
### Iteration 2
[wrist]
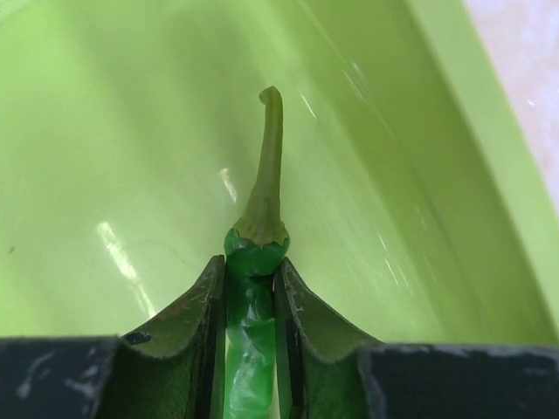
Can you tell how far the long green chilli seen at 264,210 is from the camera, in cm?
12.7 cm
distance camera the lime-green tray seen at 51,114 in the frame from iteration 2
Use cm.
15.3 cm

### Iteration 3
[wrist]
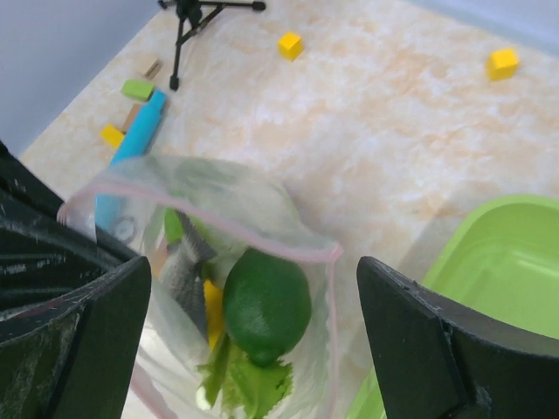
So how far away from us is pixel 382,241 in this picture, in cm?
43.6 cm
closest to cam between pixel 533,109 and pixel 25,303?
Pixel 25,303
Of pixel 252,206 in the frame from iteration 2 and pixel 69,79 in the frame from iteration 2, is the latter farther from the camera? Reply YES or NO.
YES
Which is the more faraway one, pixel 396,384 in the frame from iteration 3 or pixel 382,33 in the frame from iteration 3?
Pixel 382,33 in the frame from iteration 3
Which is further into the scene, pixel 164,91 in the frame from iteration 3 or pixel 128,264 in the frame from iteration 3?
Pixel 164,91 in the frame from iteration 3
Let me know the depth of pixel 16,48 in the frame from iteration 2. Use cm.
14.7 cm
